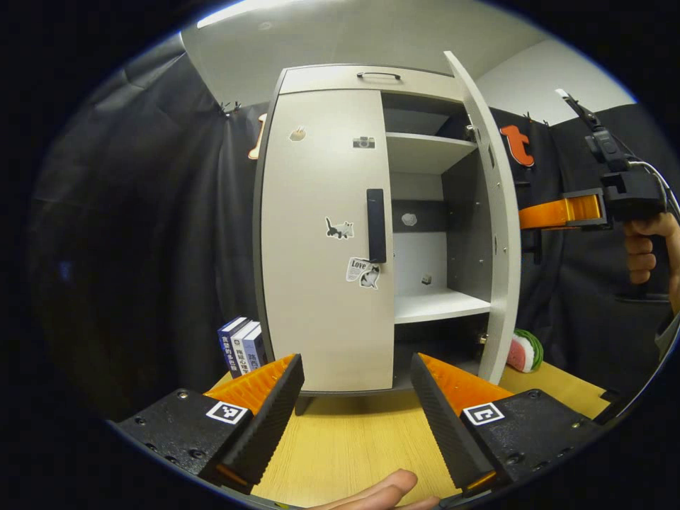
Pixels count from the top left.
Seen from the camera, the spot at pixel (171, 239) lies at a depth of 585 mm.
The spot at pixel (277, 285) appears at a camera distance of 403 mm.
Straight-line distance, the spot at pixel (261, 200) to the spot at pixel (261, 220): 45 mm.
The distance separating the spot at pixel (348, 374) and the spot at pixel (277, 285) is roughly 248 mm.
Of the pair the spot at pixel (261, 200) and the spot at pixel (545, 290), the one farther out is the spot at pixel (545, 290).
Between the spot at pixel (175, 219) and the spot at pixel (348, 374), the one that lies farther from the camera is the spot at pixel (175, 219).
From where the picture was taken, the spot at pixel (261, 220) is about 403 mm away.
